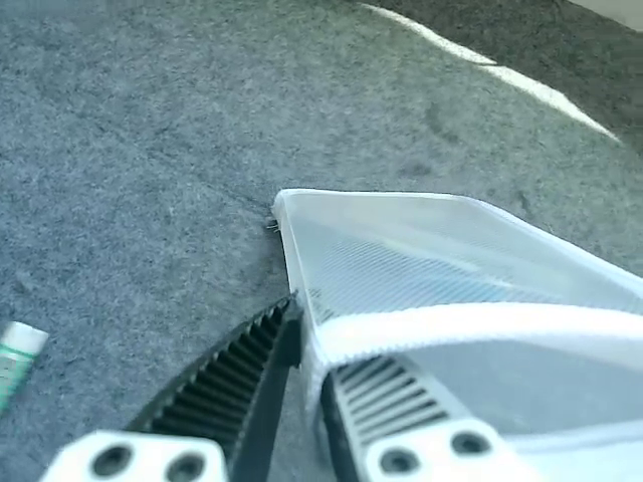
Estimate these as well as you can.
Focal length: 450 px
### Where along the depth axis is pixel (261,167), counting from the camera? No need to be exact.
approximately 31 cm

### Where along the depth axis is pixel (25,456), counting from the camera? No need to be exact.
approximately 24 cm

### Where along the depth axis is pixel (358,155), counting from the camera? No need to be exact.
approximately 32 cm

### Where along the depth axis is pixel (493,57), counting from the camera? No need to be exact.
approximately 37 cm

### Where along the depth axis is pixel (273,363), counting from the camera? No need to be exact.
approximately 11 cm

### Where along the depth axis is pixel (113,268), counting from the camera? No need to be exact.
approximately 28 cm

